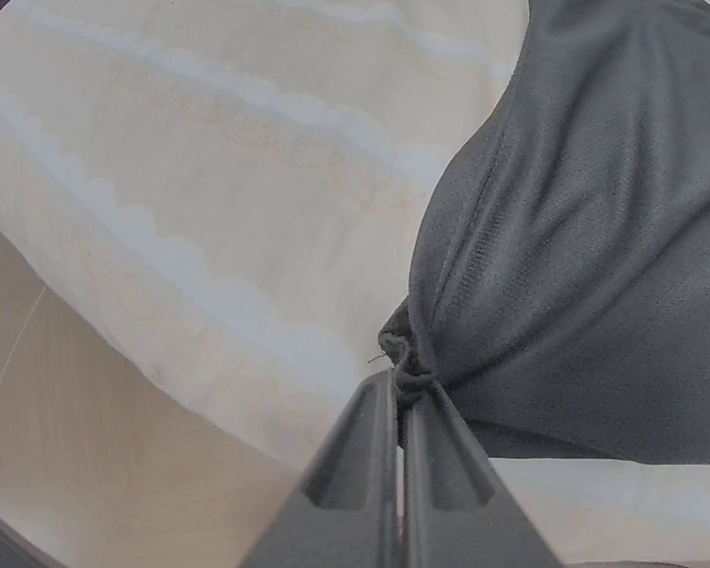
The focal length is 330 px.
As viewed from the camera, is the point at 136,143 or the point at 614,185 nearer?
the point at 614,185

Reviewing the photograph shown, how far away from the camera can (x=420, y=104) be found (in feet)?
0.403

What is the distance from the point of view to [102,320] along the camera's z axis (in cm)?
12.5

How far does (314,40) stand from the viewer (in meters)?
0.138

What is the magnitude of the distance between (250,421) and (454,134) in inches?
5.00

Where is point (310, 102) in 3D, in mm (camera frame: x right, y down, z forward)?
(-20, -75, 126)

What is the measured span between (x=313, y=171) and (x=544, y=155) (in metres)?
0.087

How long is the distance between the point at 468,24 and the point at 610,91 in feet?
0.280

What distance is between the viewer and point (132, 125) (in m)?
0.130

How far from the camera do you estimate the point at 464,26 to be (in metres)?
0.136

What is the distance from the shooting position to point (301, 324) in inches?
4.12

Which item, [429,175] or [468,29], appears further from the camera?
[468,29]

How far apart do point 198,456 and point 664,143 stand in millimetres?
648

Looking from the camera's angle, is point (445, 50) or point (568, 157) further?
point (445, 50)

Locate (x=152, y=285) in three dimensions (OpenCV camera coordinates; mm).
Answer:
(-73, 3, 114)

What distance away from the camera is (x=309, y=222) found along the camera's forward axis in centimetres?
11.2

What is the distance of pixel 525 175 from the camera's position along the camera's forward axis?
0.102 m

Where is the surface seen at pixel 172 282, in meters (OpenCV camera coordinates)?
(-0.064, 0.002, 0.112)

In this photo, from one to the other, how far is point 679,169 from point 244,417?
0.196m

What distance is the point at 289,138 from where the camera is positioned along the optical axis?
12.1cm

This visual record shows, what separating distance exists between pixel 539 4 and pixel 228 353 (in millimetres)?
239
